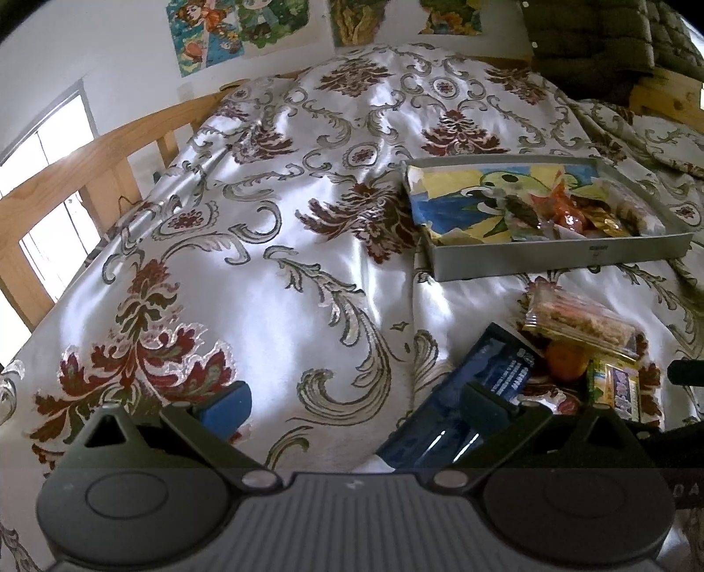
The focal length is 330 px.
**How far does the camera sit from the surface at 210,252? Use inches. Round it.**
9 in

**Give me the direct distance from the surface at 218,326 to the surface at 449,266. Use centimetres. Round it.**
19 cm

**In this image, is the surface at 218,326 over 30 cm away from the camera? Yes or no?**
no

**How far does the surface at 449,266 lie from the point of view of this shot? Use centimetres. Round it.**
27 cm

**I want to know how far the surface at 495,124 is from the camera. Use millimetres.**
545 mm

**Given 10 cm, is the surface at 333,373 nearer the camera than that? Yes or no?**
no

